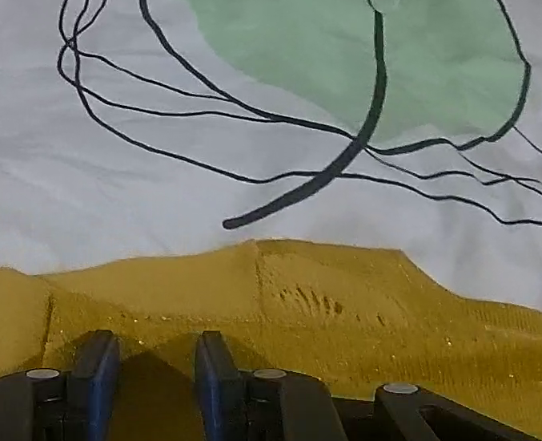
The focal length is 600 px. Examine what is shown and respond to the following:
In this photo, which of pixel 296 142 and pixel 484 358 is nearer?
pixel 484 358

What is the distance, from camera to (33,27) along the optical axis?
25.5cm

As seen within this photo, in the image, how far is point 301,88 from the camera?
269mm

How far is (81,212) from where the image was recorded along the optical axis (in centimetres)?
19.1

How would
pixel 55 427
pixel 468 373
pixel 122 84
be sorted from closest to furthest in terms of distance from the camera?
1. pixel 55 427
2. pixel 468 373
3. pixel 122 84

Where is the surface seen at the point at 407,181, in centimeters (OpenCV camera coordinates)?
(5.5, -1.5, 23.8)

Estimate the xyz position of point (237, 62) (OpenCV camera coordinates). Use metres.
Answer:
(-0.015, -0.074, 0.275)

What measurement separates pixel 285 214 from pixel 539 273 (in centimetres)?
10.4

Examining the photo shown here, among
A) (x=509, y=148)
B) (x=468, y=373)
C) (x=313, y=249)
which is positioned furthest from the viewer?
(x=509, y=148)

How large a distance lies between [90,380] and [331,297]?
0.096 meters

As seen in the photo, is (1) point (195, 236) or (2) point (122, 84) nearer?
(1) point (195, 236)

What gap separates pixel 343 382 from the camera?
0.545ft

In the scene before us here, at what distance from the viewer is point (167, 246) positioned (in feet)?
0.627

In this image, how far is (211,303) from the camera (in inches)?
6.86

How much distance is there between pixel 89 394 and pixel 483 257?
6.41 inches

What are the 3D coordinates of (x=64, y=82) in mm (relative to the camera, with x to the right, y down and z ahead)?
(-85, -58, 235)

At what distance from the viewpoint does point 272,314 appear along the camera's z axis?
17.7 cm

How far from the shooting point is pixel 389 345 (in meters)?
0.178

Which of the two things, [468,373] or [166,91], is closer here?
[468,373]

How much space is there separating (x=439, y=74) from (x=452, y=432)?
0.804ft

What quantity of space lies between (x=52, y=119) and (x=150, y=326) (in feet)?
0.343

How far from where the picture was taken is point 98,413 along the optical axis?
104 millimetres
